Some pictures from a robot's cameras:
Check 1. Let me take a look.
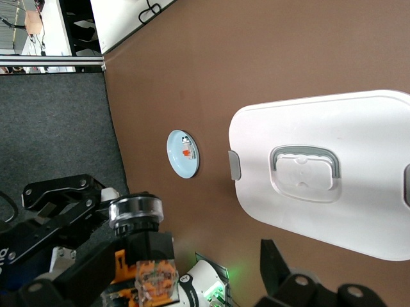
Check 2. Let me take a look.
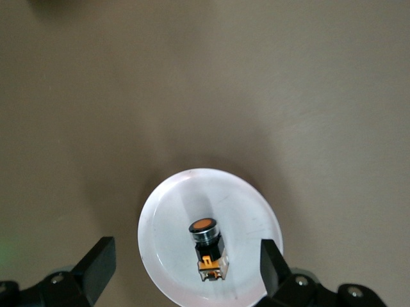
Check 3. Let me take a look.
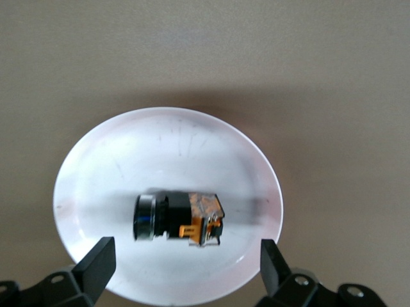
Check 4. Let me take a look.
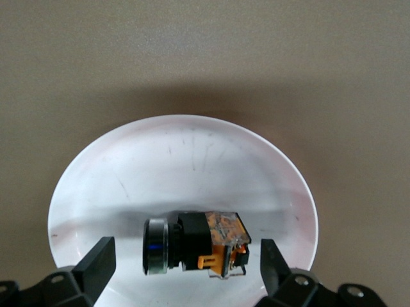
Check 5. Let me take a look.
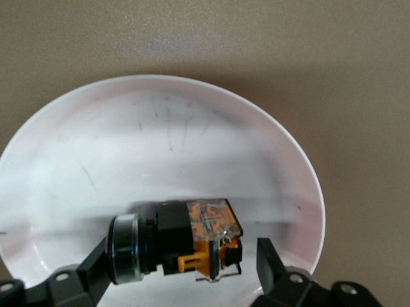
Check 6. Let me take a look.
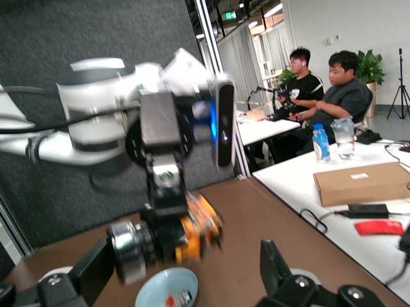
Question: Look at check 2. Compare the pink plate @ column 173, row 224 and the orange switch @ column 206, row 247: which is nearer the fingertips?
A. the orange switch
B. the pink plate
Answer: A

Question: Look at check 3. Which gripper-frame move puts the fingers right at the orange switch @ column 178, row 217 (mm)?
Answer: Left by 10 mm; up by 10 mm; forward by 22 mm

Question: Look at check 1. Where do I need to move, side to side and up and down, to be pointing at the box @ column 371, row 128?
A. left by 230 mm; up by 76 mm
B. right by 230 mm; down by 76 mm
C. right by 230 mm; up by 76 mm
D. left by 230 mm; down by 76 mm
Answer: C

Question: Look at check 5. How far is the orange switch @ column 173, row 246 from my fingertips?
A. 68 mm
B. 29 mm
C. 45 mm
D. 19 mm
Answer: C

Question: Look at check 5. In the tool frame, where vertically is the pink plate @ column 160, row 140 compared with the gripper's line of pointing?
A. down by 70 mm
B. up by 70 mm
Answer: B

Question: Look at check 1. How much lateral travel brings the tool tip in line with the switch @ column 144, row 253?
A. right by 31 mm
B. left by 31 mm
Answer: B

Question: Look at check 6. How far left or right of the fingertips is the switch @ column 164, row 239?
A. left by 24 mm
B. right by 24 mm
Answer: A

